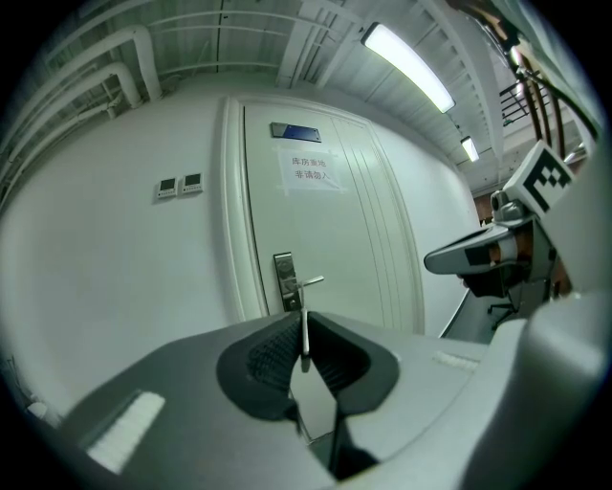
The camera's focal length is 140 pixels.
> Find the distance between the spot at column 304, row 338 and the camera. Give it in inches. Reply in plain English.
Its depth is about 3.8 inches.
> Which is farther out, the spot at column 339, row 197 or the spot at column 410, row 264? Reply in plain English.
I think the spot at column 410, row 264.
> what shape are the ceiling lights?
Long, narrow bars
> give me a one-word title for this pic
Doorway
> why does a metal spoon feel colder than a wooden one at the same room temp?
Metal conducts heat away from your hand faster than wood does.
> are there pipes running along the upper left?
Yes, white pipes run along the upper left near the ceiling.
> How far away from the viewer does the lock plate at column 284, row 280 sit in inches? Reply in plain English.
I'd estimate 20.7 inches.
